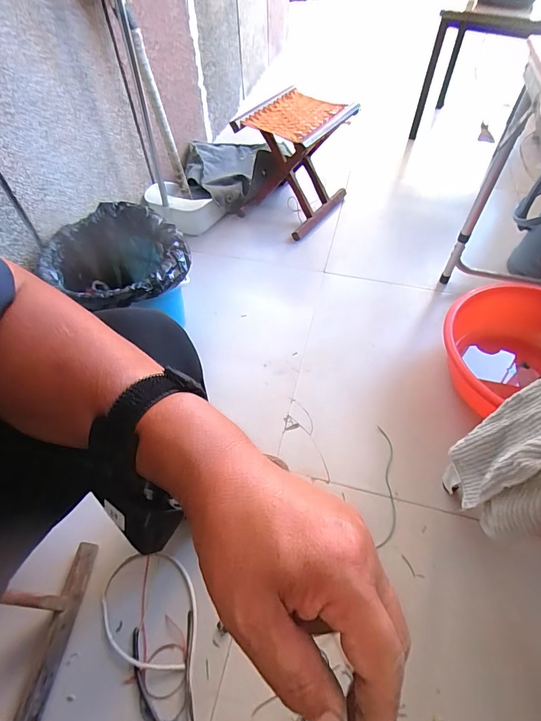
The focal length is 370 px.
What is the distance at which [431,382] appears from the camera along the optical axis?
913mm

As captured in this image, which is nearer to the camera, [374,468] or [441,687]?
[441,687]

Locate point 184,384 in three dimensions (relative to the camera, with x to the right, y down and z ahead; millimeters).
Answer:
(-55, 15, 237)

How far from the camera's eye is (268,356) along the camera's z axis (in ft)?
2.980

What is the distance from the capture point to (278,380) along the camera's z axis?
0.879m

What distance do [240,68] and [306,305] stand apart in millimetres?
1220

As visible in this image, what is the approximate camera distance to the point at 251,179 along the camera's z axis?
47.20 inches

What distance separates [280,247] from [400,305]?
410 millimetres

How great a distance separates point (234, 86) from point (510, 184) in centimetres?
117.7

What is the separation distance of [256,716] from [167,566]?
0.240 m

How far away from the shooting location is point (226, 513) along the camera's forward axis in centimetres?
18.3

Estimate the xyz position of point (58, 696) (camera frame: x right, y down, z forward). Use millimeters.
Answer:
(-308, 486, 559)

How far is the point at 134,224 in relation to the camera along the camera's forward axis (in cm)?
86.6

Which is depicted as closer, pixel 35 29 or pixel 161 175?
pixel 35 29

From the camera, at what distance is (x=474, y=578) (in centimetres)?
62.2

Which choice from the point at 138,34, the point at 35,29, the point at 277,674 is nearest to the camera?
the point at 277,674

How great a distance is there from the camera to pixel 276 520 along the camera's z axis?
0.584 feet

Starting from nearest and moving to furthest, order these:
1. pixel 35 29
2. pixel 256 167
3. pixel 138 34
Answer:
pixel 35 29, pixel 138 34, pixel 256 167

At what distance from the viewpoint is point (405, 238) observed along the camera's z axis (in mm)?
1259

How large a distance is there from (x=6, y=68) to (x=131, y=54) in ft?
1.328

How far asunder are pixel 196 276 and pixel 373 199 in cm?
71.3

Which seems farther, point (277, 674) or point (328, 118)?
point (328, 118)

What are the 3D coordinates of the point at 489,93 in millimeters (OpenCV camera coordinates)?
(897, -1092, 1494)
